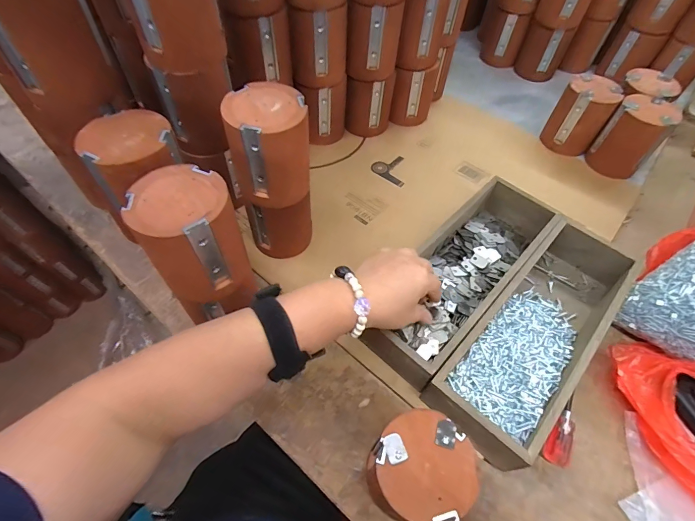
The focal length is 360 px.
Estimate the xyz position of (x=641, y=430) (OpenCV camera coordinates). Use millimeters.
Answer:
(303, 175, 373)

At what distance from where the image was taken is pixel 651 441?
36.6 cm

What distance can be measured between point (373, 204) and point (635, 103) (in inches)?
15.98

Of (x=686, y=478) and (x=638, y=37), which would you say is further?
(x=638, y=37)

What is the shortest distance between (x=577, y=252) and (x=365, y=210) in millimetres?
280

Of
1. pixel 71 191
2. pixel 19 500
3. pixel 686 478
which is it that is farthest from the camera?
pixel 71 191

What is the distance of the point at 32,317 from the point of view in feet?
2.86

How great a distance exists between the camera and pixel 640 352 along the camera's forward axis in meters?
0.40

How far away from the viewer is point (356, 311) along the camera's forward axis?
299mm

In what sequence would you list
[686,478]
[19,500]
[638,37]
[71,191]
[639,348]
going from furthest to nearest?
[638,37] > [71,191] > [639,348] > [686,478] > [19,500]

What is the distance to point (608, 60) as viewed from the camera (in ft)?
2.28

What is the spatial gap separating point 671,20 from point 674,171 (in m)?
0.26

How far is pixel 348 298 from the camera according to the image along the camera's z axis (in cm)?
29.9

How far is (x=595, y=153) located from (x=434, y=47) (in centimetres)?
30.9

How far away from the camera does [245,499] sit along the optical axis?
0.39m

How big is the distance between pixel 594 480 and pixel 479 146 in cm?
47.6

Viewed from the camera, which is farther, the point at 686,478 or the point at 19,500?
the point at 686,478

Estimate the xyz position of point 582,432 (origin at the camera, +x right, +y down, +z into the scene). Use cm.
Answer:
(24.7, 18.1, 38.2)

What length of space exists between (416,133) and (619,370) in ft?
1.45

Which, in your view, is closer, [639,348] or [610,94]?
[639,348]

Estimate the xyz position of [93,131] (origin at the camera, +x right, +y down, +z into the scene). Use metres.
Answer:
(-0.215, -0.109, 0.308)

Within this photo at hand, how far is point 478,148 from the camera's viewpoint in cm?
60.2

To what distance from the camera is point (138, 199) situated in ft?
0.93
